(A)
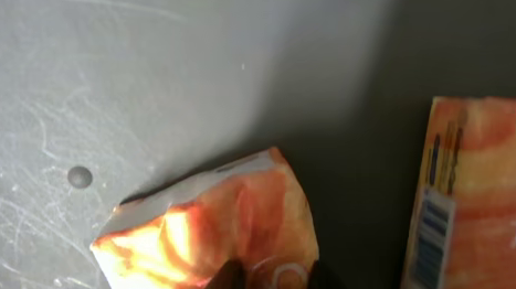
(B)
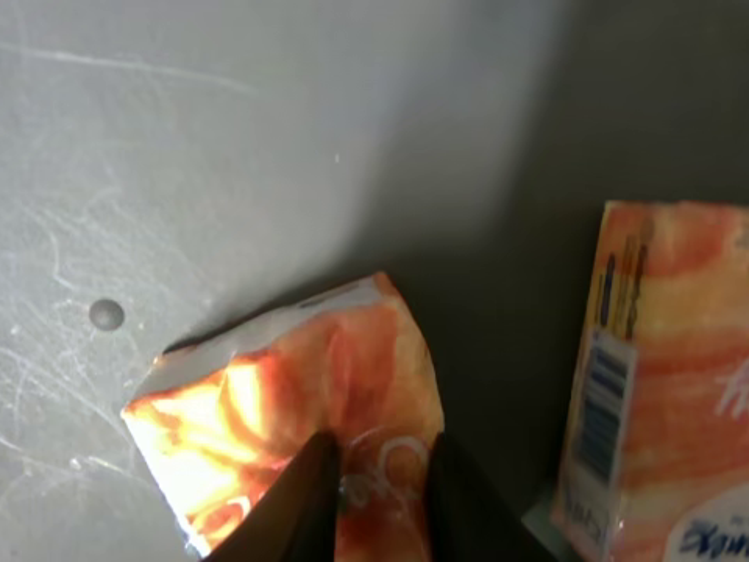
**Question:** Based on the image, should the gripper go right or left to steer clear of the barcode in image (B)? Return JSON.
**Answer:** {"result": "left"}

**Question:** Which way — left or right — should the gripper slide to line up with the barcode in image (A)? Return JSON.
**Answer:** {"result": "right"}

